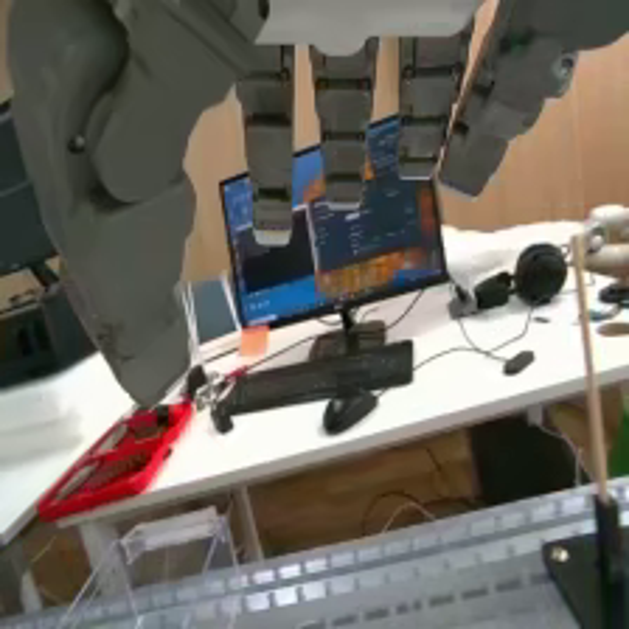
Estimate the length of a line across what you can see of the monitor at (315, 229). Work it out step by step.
Actual span ≈ 54.3 cm
Endpoints: (230, 253), (436, 195)
Span in the image = √((436 − 230)² + (253 − 195)²) = 214 px
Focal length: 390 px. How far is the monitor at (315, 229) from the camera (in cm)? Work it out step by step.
Depth = focal length × actual span / span in the image = 390 × 54.3 / 214 = 99.0 cm
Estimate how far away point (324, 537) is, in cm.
164.3
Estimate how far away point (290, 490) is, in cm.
199.4
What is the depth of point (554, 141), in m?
2.315
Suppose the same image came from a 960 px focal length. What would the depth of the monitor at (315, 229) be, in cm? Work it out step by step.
Depth = focal length × actual span / span in the image = 960 × 54.3 / 214 = 243.6 cm
